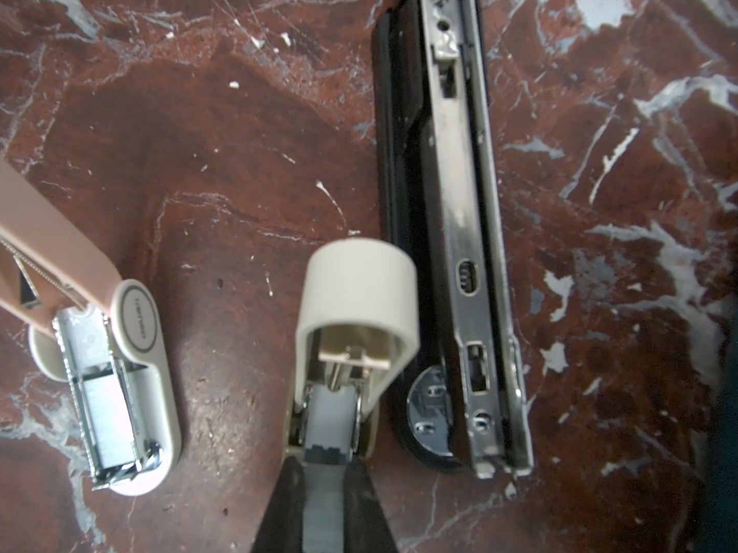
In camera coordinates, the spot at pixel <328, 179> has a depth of 13cm.
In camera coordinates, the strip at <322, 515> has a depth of 9cm.
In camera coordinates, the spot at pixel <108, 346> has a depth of 9cm.
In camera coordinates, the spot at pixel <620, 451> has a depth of 14cm.
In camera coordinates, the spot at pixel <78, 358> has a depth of 10cm.
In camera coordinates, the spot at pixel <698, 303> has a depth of 15cm.
